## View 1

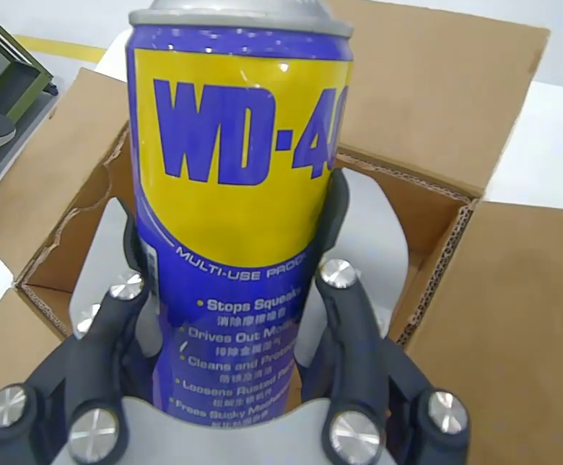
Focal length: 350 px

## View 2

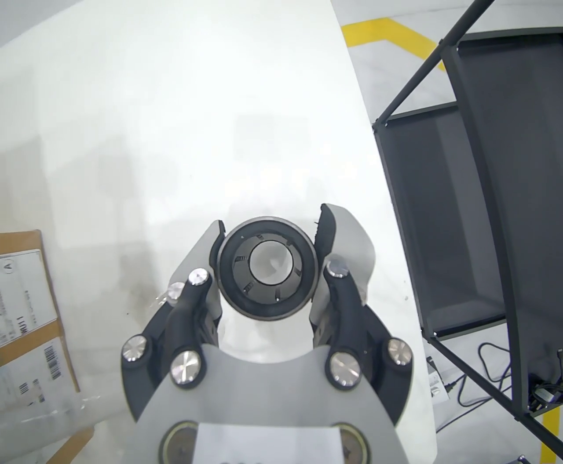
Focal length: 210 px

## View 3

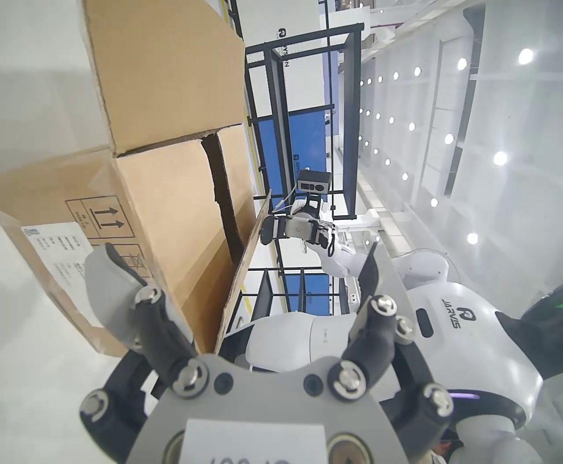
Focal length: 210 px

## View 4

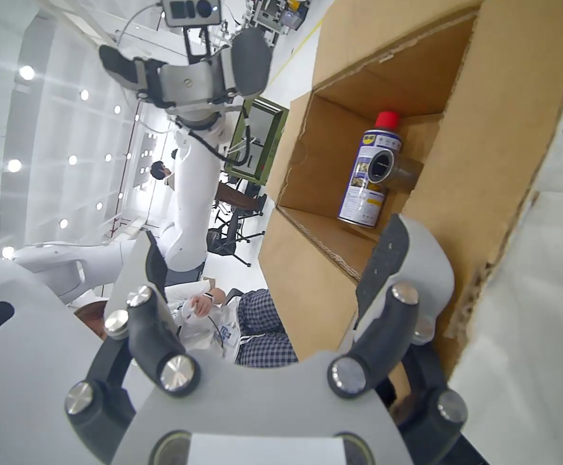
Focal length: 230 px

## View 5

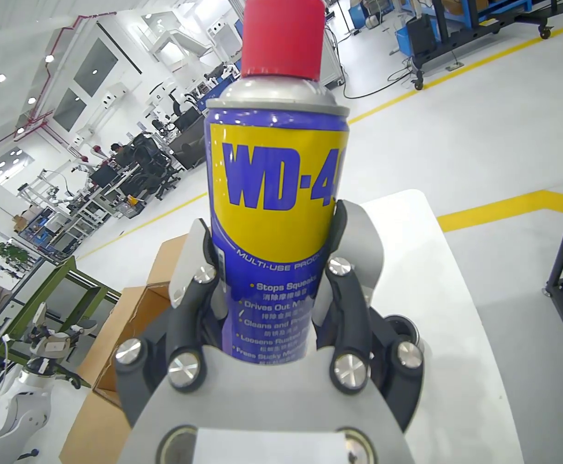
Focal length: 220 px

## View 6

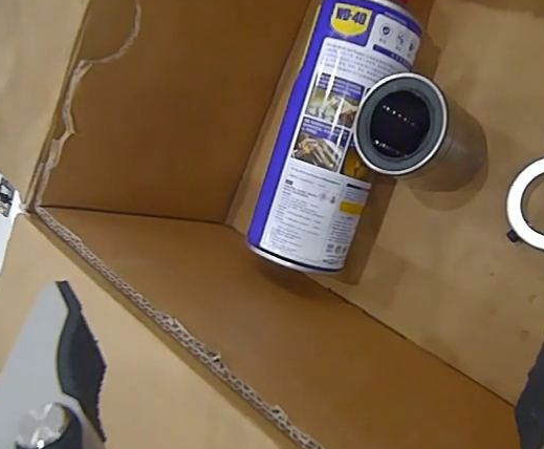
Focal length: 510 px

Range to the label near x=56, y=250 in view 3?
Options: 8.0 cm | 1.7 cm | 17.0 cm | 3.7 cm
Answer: 17.0 cm
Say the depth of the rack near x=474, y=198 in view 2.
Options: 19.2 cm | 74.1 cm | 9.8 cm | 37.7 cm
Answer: 74.1 cm
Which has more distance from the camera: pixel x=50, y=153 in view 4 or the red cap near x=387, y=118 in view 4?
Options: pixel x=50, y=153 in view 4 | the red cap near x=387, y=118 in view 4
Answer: pixel x=50, y=153 in view 4
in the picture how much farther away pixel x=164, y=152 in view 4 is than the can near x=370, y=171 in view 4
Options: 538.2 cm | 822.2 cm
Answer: 538.2 cm
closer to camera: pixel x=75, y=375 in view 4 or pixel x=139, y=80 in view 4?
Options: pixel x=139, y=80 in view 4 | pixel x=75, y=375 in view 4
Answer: pixel x=139, y=80 in view 4
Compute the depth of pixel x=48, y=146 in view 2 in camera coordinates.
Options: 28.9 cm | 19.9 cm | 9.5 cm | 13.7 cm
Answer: 19.9 cm
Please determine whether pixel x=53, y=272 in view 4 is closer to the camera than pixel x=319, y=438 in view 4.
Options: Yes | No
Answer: No
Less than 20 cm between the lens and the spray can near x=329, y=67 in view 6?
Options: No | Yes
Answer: No
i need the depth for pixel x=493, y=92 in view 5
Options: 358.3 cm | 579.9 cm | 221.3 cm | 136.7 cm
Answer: 136.7 cm
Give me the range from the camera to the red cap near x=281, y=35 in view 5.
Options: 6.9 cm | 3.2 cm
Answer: 6.9 cm
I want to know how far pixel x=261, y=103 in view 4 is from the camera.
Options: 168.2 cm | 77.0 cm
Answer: 168.2 cm
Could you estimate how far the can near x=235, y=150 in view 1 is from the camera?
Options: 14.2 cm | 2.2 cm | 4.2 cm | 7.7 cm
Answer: 7.7 cm
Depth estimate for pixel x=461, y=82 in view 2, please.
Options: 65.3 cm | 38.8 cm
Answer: 38.8 cm
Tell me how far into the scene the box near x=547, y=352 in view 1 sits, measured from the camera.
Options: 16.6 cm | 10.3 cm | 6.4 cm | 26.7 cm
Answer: 16.6 cm
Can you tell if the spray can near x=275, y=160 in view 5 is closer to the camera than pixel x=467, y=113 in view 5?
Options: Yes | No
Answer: Yes
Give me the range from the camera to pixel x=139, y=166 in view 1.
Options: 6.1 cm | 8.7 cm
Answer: 8.7 cm
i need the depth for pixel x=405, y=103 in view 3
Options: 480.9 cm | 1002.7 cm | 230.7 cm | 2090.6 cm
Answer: 480.9 cm
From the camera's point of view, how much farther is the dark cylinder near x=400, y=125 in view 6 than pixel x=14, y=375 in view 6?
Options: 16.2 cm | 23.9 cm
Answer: 16.2 cm
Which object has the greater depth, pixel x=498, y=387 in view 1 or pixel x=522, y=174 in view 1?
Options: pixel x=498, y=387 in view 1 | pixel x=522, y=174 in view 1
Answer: pixel x=522, y=174 in view 1
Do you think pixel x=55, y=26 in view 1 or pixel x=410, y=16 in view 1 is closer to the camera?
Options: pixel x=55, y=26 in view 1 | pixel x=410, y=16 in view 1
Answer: pixel x=410, y=16 in view 1
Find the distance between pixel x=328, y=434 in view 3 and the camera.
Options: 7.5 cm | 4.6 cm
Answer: 4.6 cm
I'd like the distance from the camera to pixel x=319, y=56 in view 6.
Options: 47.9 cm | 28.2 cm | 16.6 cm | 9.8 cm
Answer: 28.2 cm
